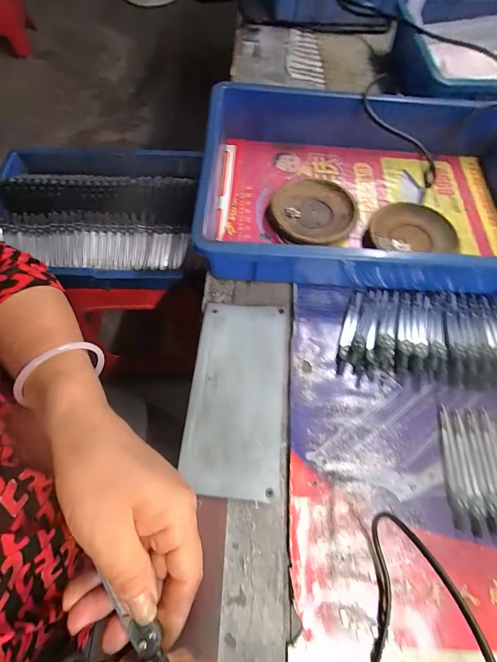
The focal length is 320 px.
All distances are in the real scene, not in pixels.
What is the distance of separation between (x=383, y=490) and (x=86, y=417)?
0.888 ft

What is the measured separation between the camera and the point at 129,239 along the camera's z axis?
0.536 meters

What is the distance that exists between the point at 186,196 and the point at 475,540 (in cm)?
62.1

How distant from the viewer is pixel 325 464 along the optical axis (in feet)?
1.010

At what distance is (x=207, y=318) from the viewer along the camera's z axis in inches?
14.17

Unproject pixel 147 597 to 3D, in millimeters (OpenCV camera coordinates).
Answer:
(-57, 149, 176)

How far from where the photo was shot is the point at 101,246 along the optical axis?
53.7 centimetres

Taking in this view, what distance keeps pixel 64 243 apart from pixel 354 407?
1.710 feet

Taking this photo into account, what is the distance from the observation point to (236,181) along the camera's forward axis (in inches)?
17.69

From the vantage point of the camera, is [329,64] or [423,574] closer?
[423,574]

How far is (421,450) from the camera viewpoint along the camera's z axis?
0.318 meters

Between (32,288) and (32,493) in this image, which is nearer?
(32,493)

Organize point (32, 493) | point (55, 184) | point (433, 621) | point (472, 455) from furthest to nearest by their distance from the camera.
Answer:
1. point (55, 184)
2. point (472, 455)
3. point (433, 621)
4. point (32, 493)

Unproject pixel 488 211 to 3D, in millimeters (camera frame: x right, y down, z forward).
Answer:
(343, -171, 450)

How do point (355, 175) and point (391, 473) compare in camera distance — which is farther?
point (355, 175)

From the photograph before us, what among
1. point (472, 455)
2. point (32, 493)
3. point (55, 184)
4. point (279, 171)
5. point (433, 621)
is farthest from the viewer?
point (55, 184)

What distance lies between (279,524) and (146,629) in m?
0.141

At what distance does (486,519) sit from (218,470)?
0.251 metres

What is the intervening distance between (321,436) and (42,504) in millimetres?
239

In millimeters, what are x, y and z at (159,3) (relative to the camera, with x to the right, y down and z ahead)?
(-454, -1681, 1617)

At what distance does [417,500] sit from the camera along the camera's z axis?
11.76 inches

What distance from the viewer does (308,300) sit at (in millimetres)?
386

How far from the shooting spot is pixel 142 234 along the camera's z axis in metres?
0.534
